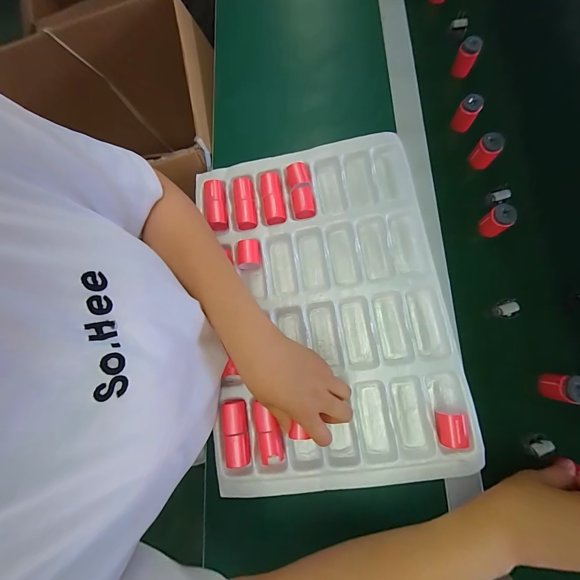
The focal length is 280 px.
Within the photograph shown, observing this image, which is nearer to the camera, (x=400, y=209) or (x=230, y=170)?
(x=400, y=209)

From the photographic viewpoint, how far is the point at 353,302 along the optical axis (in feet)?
1.286

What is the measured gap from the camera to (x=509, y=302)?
1.181 feet

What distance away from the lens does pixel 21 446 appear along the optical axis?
16.4 centimetres

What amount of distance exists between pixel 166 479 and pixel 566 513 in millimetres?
360

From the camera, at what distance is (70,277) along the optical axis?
0.622ft

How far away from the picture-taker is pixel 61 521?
171 millimetres

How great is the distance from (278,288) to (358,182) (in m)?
0.196

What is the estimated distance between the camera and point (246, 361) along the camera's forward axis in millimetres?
305

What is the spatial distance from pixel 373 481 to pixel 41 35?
930 mm

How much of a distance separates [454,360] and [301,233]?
10.23 inches

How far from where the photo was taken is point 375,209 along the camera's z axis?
39.9cm

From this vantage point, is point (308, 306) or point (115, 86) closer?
point (308, 306)

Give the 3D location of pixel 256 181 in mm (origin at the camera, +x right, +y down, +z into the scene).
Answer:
(-51, -167, 436)

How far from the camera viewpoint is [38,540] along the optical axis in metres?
0.161

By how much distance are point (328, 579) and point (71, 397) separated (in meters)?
0.283

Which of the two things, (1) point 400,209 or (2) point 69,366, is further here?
(1) point 400,209

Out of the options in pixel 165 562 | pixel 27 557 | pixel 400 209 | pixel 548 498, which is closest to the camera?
pixel 27 557

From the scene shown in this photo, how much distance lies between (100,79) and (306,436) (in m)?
0.816

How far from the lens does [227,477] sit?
0.352 meters

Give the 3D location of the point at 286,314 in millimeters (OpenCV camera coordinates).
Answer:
(-5, 34, 394)

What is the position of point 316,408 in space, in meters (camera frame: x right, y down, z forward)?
(0.027, 0.124, 0.297)

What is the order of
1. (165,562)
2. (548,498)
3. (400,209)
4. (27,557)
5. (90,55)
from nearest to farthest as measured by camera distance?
1. (27,557)
2. (165,562)
3. (548,498)
4. (400,209)
5. (90,55)
